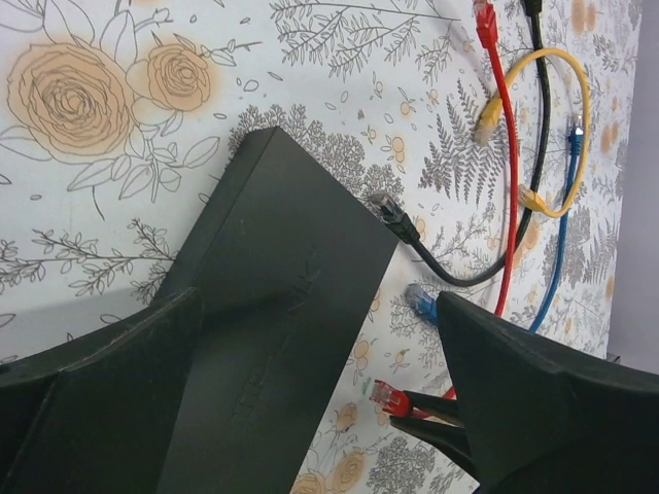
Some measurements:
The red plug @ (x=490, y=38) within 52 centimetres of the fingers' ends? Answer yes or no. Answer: yes
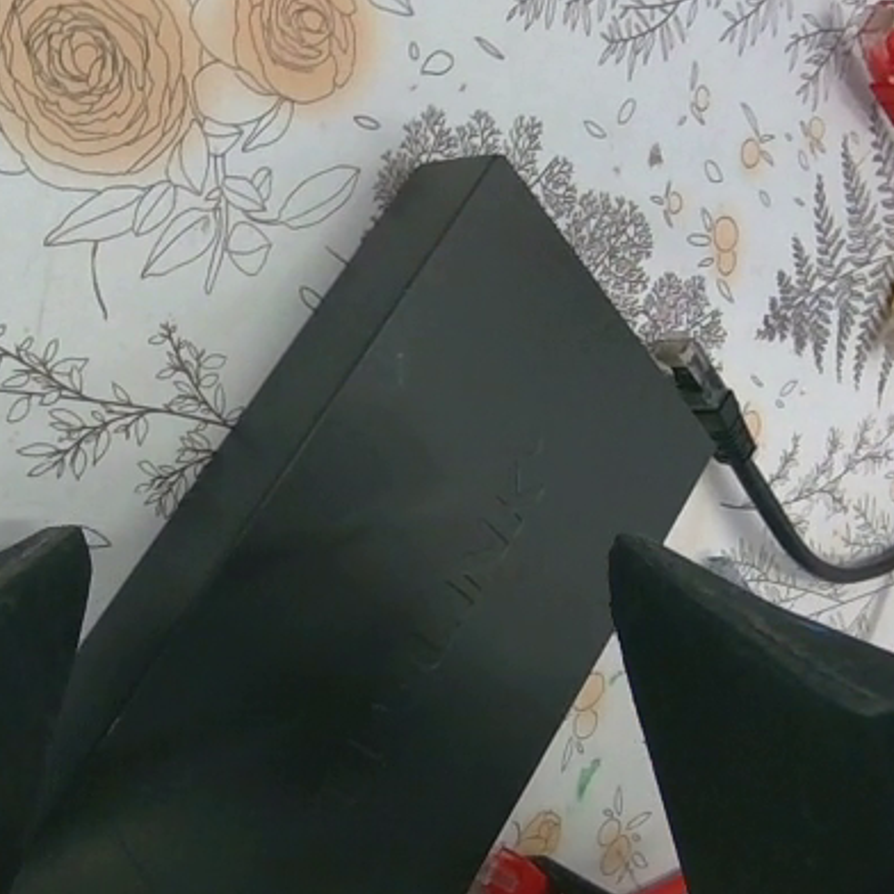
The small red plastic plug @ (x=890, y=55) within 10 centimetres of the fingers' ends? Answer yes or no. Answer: no
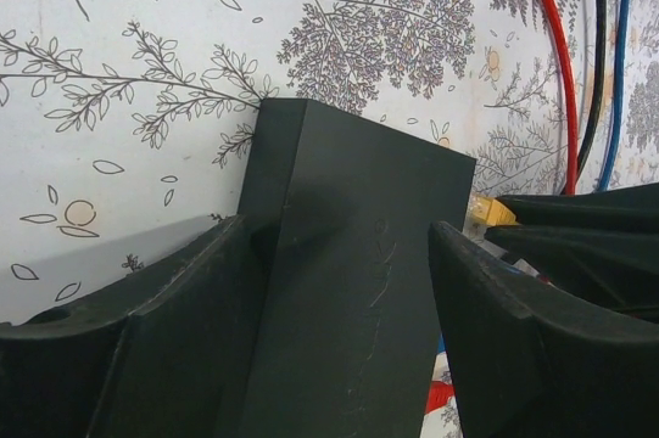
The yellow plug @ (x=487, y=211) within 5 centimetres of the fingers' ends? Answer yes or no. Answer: no
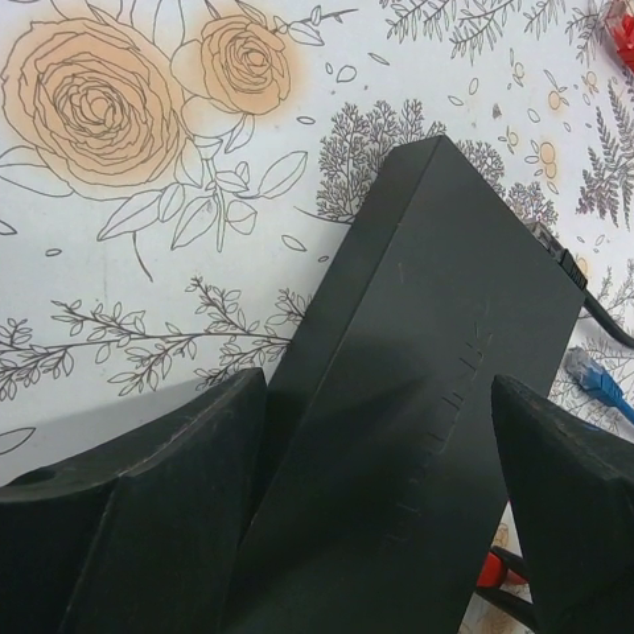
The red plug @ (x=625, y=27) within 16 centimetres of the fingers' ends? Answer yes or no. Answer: no
